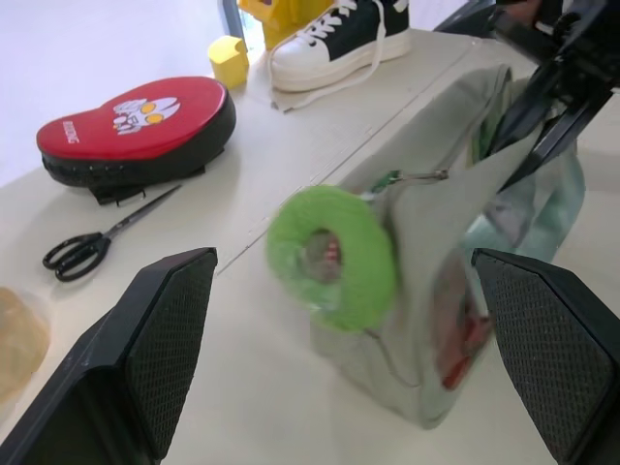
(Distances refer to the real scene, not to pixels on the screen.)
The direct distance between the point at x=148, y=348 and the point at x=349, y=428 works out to 226mm.
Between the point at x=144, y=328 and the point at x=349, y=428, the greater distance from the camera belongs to the point at x=349, y=428.
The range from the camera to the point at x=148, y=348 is 64mm.
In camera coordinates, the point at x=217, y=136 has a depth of 467mm.
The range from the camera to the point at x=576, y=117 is 212mm.
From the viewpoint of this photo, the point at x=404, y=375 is 217mm away.
